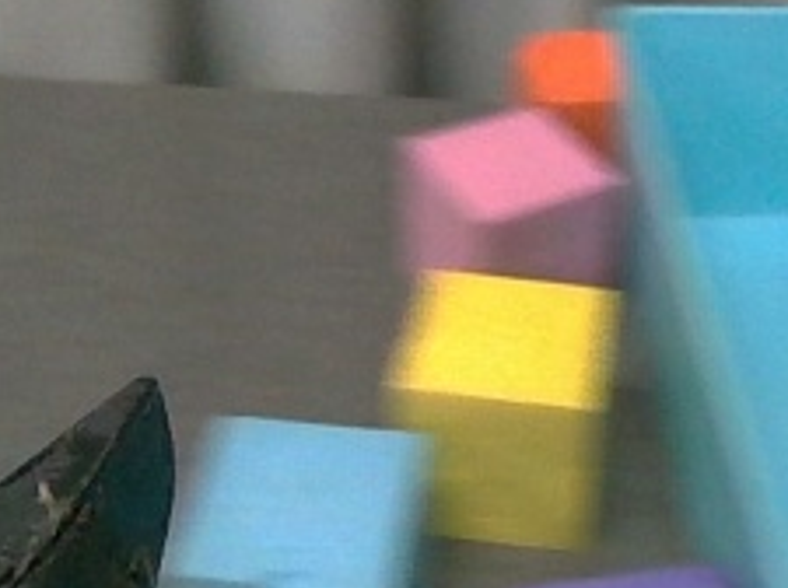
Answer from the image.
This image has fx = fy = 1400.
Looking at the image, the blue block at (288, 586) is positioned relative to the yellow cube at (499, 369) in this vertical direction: down.
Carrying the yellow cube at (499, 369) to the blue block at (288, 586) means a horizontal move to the left in the frame.
